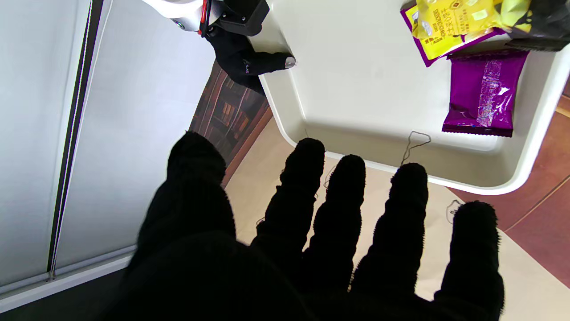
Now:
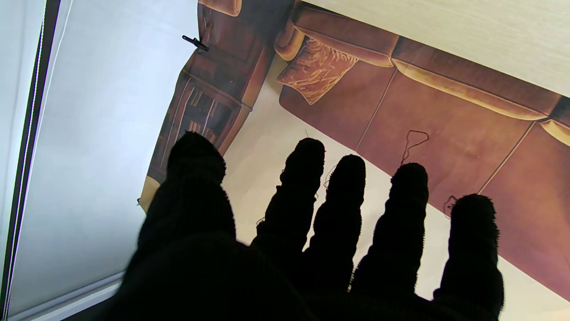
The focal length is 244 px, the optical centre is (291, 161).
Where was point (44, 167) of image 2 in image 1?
[89, 138]
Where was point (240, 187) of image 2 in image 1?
[270, 172]
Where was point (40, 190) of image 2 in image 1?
[85, 158]
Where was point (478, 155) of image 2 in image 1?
[541, 165]
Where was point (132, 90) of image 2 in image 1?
[172, 68]
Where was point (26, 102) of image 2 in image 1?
[76, 75]
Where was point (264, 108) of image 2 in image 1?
hidden
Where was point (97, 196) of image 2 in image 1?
[134, 169]
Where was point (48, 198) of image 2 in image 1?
[92, 167]
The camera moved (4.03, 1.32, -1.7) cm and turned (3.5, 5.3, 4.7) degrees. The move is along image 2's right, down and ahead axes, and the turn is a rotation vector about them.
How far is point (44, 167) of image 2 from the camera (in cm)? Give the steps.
Match in image 1: (89, 138)
Lens distortion: small
Corrected for the turn = (89, 138) rotated by (-3.5, -5.3, -4.7) degrees = (47, 171)
Shift in y = 171 − 167 = 4 px, too small to triangulate
Estimated depth ≈ 105.4 cm
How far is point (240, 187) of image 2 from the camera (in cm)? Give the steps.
Match in image 1: (270, 172)
Lens distortion: small
Corrected for the turn = (270, 172) rotated by (-3.5, -5.3, -4.7) degrees = (248, 190)
Shift in x = 248 − 240 = 8 px, too small to triangulate
Estimated depth ≈ 104.5 cm
